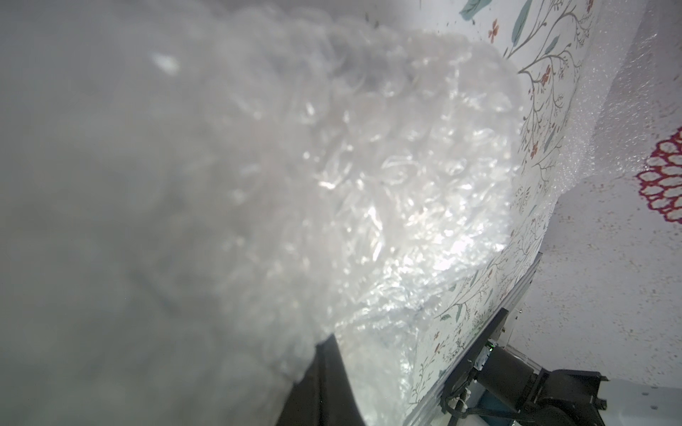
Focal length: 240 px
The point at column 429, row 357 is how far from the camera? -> Around 266 millimetres.
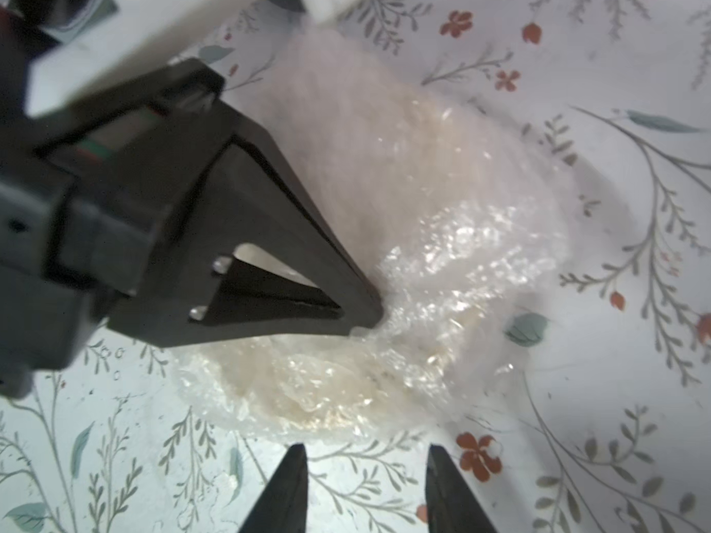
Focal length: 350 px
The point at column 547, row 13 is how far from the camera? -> Around 171 millimetres.
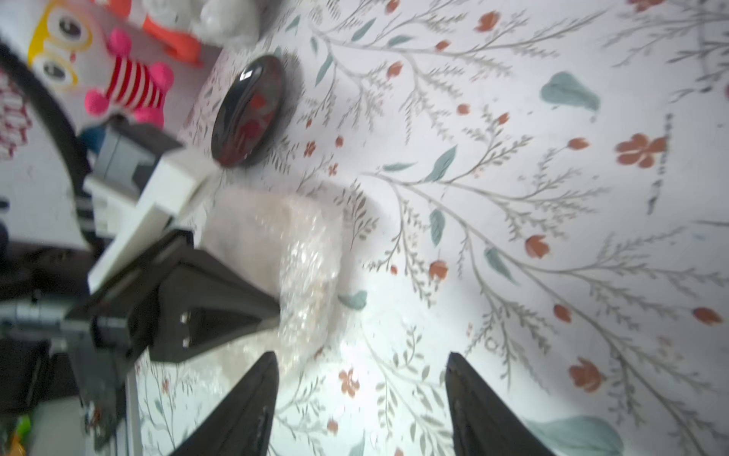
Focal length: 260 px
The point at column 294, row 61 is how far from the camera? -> Around 327 millimetres.
